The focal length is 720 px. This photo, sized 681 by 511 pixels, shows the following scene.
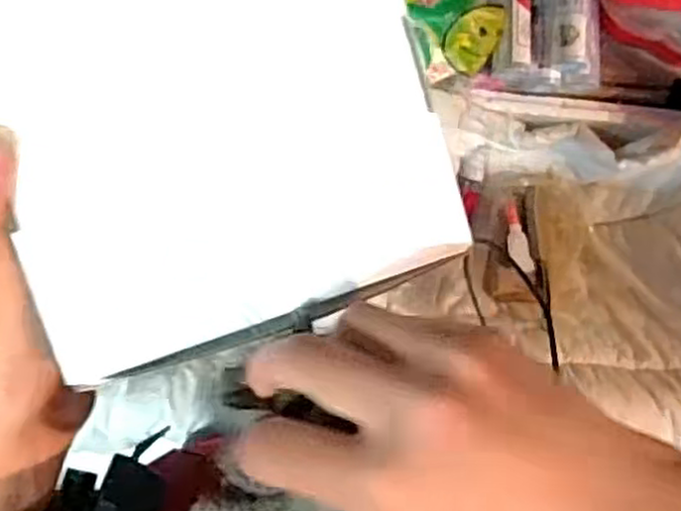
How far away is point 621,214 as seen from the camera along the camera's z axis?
1084 millimetres

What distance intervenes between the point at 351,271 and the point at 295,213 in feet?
0.113

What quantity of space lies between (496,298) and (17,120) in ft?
2.779

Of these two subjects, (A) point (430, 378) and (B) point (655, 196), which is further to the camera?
(B) point (655, 196)

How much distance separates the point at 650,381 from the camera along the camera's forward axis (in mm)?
983

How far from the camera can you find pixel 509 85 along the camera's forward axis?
3.217 feet

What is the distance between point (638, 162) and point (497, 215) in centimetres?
21.3

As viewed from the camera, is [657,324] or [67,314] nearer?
[67,314]

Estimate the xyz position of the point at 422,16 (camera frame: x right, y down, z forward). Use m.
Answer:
(0.105, -0.303, 0.891)

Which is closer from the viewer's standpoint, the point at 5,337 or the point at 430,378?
the point at 430,378

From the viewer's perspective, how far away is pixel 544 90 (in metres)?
0.984

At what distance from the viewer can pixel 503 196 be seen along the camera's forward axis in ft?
3.416

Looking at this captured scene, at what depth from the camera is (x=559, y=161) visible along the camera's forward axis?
3.693ft

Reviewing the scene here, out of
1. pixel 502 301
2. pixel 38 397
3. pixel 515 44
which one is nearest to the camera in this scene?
pixel 38 397

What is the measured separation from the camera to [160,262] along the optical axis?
304 millimetres

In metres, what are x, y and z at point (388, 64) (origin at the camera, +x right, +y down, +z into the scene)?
(0.021, -0.082, 0.305)

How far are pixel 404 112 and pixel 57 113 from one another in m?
0.137

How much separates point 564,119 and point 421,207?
0.773m

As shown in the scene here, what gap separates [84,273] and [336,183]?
10.6 centimetres

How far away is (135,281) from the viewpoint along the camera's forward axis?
302mm

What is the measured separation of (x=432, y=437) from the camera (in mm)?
213

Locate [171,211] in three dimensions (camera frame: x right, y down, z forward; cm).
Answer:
(-6.8, -1.9, 30.5)

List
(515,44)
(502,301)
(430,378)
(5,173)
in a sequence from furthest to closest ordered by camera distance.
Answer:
(502,301) > (515,44) > (5,173) > (430,378)
